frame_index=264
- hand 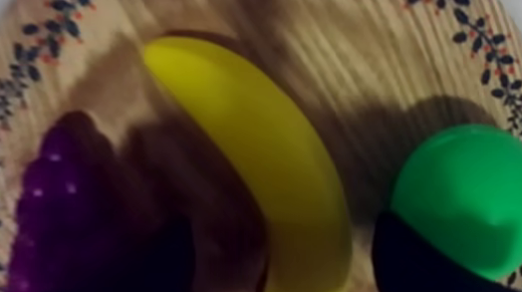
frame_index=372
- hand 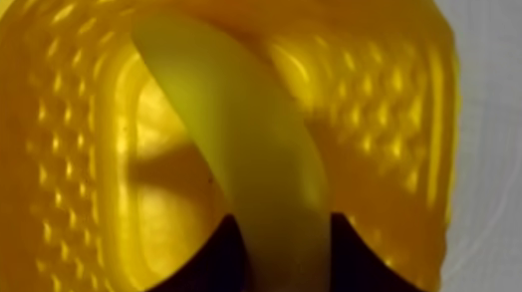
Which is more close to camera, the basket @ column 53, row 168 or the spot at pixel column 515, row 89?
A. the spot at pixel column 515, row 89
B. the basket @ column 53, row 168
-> B
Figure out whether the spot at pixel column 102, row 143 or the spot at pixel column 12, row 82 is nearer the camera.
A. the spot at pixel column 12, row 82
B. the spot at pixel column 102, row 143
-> A
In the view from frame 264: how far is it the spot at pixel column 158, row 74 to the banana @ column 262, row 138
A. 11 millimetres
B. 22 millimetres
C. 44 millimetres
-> C
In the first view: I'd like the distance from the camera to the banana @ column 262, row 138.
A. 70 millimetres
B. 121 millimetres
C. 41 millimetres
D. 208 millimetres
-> B
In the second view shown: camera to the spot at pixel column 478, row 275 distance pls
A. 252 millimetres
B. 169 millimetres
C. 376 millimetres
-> A
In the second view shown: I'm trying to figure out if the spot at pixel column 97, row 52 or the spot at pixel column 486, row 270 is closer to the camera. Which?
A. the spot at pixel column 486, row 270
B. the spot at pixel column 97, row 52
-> B
